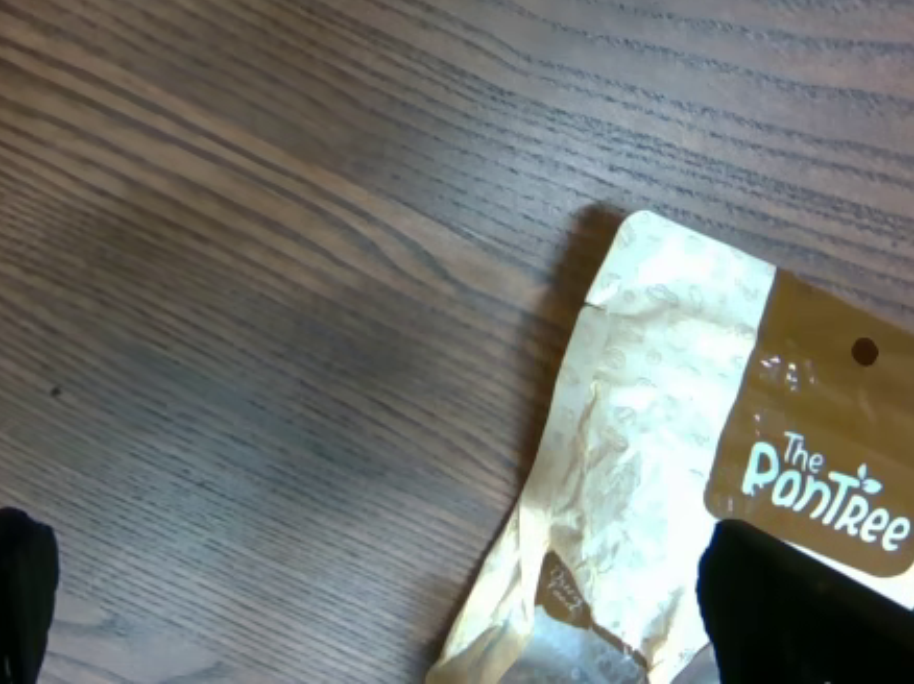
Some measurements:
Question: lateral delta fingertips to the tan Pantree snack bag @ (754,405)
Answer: Right 3.9 inches.

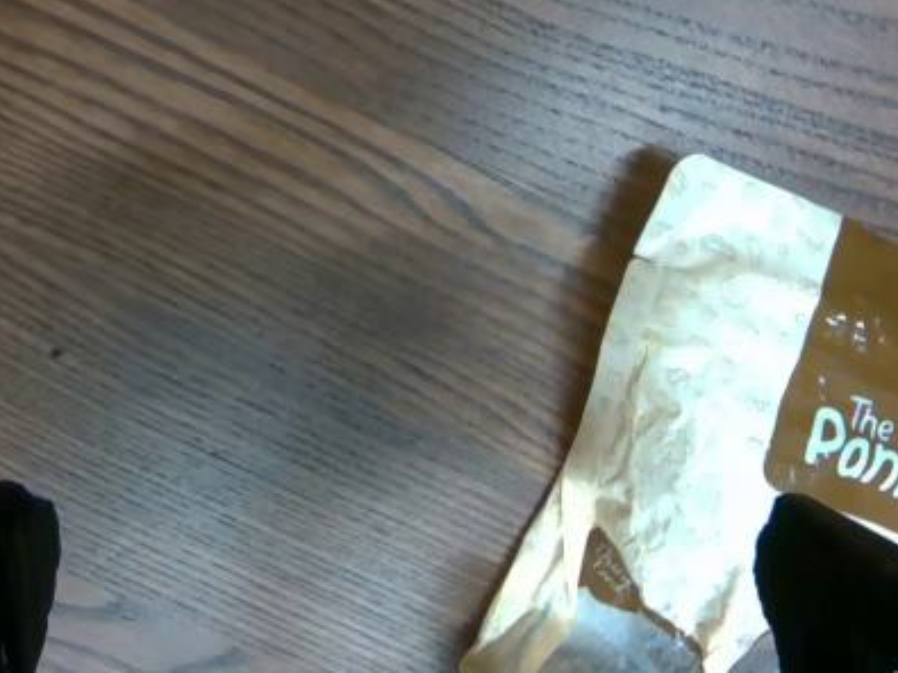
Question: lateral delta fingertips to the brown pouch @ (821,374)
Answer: Right 4.0 inches.

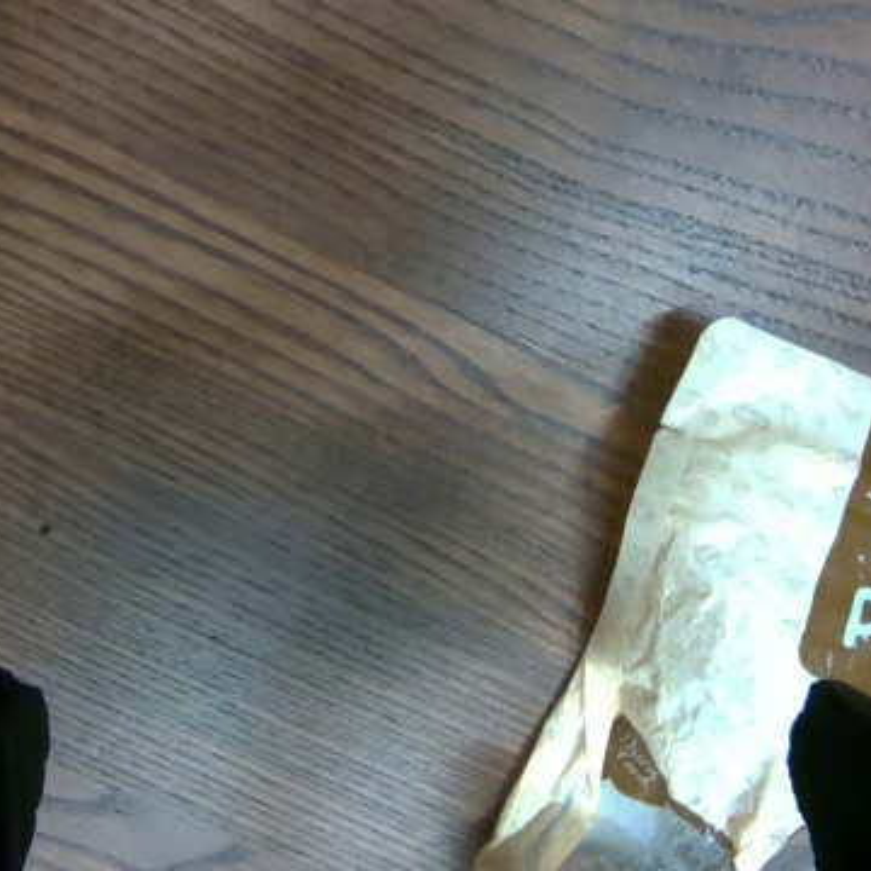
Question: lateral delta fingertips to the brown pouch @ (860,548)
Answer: Right 4.0 inches.

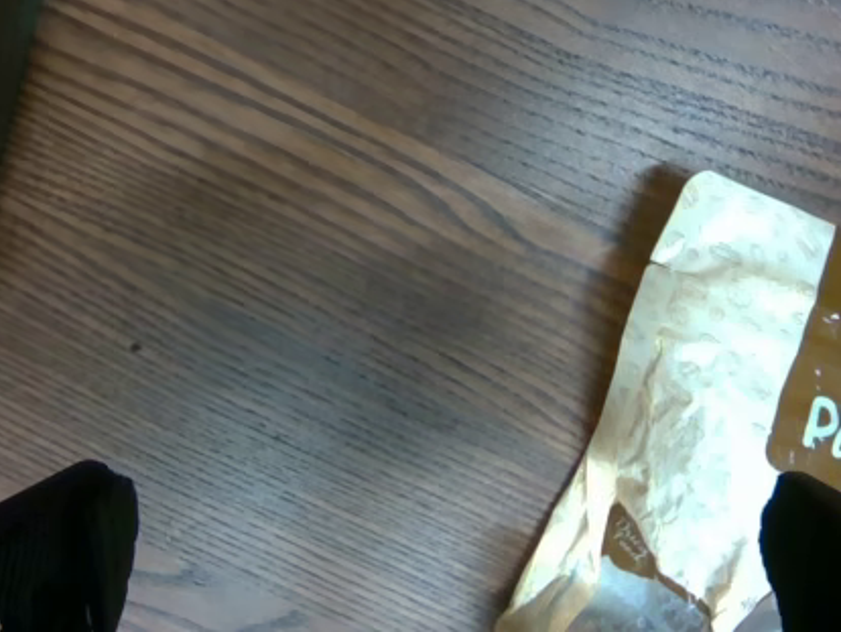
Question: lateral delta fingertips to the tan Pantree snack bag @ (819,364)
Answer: Right 4.0 inches.

